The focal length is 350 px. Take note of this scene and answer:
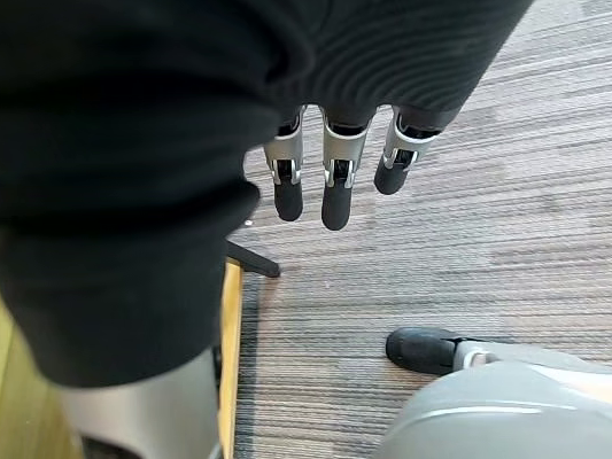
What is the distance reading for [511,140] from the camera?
0.552 m

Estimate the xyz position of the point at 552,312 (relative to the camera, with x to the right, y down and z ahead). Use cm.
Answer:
(34.4, 11.6, 47.8)

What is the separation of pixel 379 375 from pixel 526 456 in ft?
1.480

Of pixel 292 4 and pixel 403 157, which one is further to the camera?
pixel 403 157

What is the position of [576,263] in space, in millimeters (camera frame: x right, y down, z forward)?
(381, 47, 481)

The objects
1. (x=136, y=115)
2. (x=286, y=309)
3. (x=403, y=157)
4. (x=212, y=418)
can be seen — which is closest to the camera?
(x=136, y=115)

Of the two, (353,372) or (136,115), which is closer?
(136,115)

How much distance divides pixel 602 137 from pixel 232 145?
0.655 metres

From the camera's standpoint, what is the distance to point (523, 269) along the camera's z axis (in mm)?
503

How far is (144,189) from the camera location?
0.046m

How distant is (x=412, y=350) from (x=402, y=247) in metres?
0.161

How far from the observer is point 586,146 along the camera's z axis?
51.2cm

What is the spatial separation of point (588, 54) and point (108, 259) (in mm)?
746

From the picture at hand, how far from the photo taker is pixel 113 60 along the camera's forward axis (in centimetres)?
3.6

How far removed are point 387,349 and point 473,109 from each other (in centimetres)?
42.5

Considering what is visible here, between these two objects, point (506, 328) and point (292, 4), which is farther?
point (506, 328)

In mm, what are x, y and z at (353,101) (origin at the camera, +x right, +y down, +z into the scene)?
(10, -26, 70)

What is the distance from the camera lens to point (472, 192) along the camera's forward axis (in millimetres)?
553

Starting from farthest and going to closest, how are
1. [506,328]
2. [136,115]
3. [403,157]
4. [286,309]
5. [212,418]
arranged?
[286,309], [506,328], [403,157], [212,418], [136,115]

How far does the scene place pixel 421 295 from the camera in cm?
54.2

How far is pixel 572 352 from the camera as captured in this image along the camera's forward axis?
46.0cm

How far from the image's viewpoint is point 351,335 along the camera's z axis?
1.853ft

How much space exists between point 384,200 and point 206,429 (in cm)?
56.2
